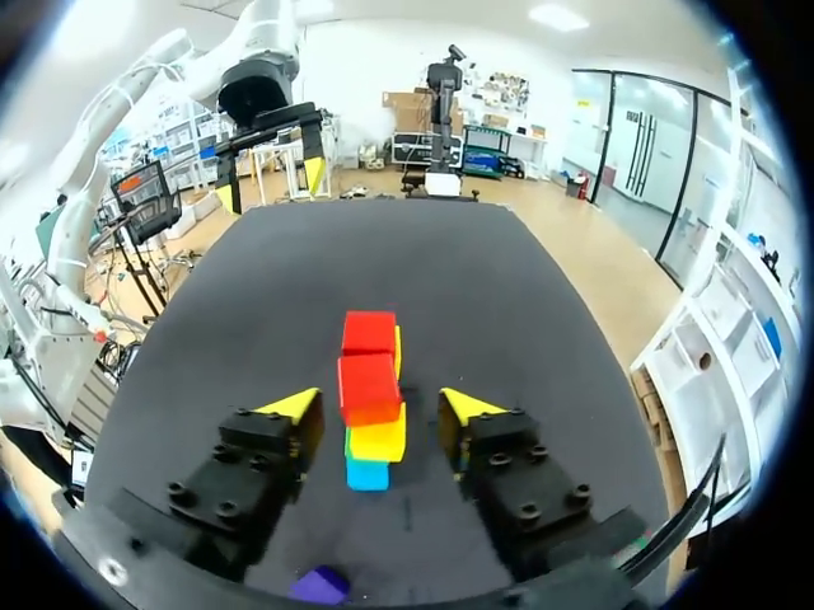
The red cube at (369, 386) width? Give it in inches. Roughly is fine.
About 1 in across.
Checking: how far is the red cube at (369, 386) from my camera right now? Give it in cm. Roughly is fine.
Close to 13 cm.
